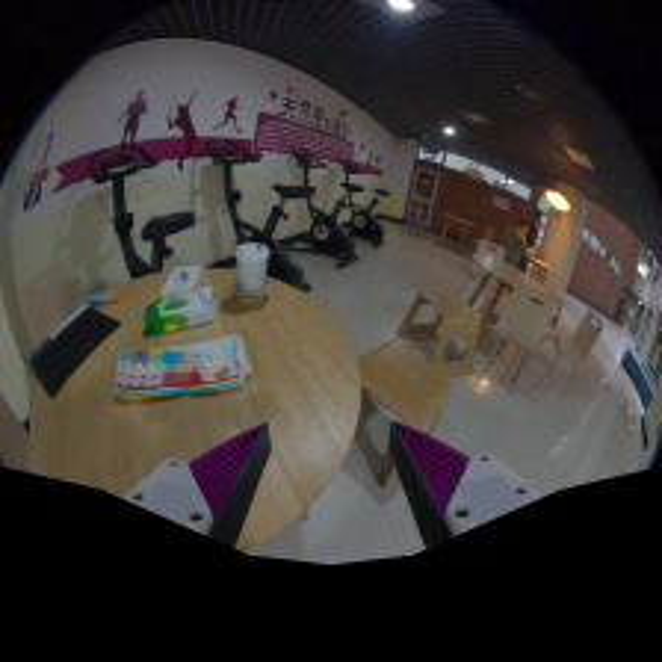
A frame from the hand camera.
the wooden seat @ [394, 385] camera range (centimeters)	102.7
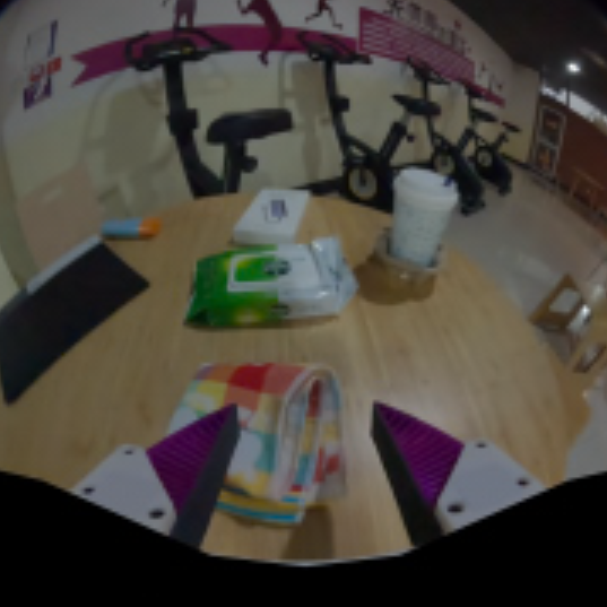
the black board @ [62, 310] camera range (centimeters)	35.6
